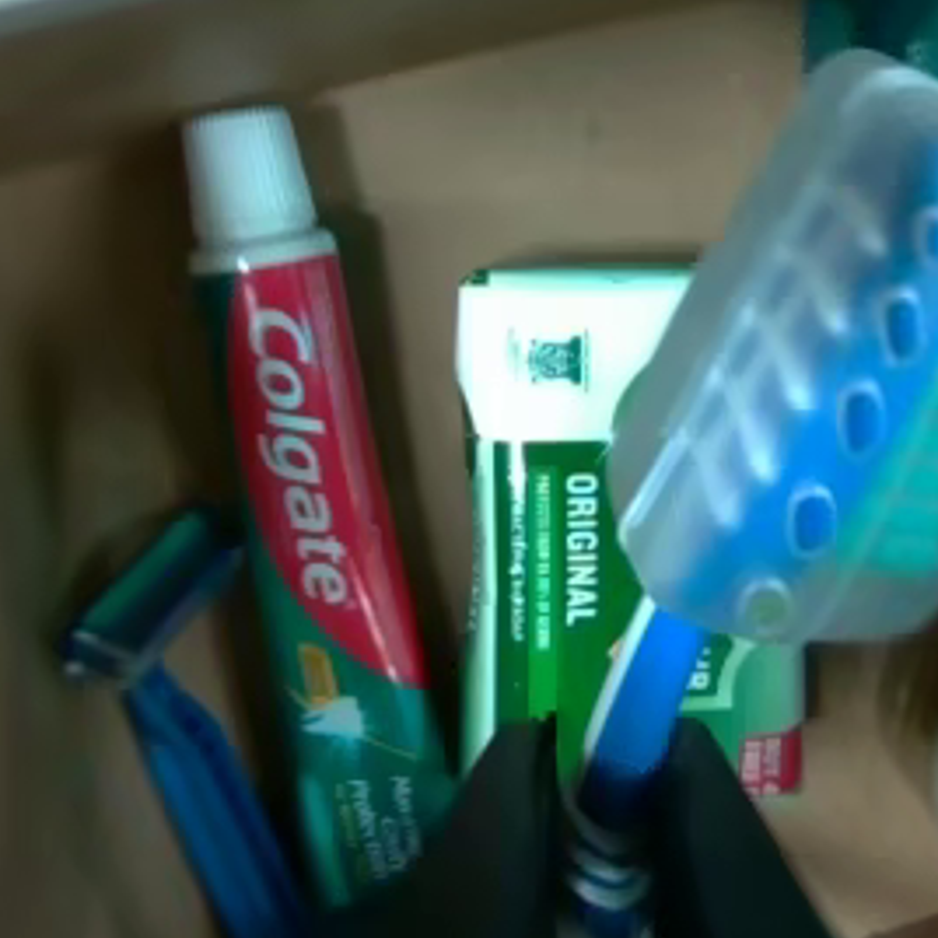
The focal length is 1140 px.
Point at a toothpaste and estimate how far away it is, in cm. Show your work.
Location: (267, 264)
Edges: (251, 514), (381, 489)
Apparent size = sqrt((381 - 251)**2 + (514 - 489)**2) = 132 px
Actual size ~ 2.0 cm
Depth = focal length * actual size / apparent size = 1140 * 2.0 / 132 = 17.3 cm
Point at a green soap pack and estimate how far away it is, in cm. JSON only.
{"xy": [561, 327], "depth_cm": 16.8}
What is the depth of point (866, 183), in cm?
6.9
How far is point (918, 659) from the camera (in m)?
0.205
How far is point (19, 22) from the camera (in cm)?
9.3
